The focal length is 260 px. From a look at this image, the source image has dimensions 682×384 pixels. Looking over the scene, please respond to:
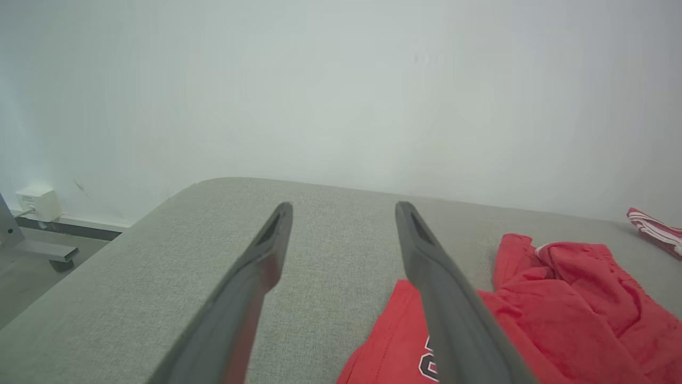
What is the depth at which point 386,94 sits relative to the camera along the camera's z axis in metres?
0.565

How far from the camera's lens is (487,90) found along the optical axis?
1.809 ft

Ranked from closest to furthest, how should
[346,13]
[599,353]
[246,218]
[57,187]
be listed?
1. [599,353]
2. [246,218]
3. [346,13]
4. [57,187]

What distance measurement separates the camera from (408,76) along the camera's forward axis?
547 mm

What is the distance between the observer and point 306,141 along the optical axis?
61.6cm

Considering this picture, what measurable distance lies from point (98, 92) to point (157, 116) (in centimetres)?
15.5

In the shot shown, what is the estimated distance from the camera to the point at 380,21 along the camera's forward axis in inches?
19.99

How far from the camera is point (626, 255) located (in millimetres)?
377

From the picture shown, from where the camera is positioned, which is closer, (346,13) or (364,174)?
(346,13)

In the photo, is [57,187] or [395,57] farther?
[57,187]

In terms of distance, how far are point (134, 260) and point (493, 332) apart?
14.26 inches

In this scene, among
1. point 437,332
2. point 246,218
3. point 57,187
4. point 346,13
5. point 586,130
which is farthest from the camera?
point 57,187

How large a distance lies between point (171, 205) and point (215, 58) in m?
0.352

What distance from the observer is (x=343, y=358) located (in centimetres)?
20.9

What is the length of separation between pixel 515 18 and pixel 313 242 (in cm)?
59.1

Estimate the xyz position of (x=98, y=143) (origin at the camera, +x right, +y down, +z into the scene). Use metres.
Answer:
(-0.643, -0.159, 0.646)

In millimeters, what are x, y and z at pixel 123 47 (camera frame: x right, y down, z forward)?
(-495, -353, 547)

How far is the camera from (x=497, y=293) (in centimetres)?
26.0

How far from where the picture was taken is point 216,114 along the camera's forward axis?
0.600 meters

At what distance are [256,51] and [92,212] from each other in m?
0.692

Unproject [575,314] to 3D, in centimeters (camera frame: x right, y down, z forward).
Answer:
(20.4, 9.7, 21.6)

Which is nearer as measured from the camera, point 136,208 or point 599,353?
point 599,353

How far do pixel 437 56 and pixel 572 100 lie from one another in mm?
321
